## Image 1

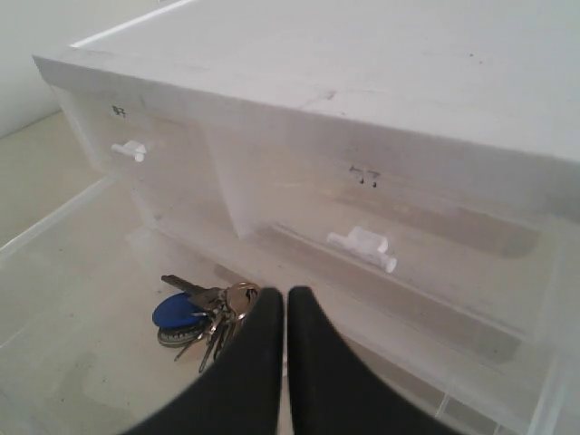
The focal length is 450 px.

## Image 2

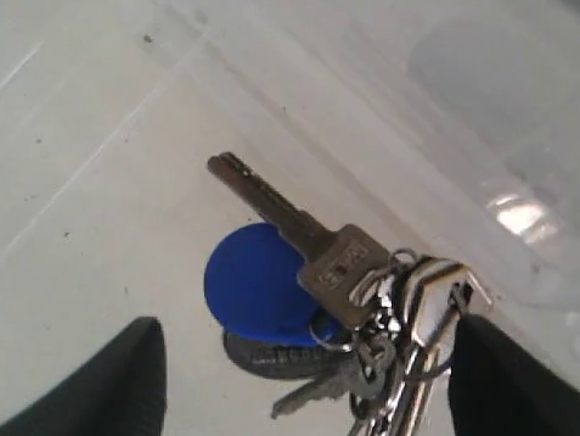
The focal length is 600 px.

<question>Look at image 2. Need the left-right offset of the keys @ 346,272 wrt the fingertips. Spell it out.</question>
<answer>Nine millimetres to the right</answer>
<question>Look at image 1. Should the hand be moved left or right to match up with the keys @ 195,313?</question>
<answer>Left</answer>
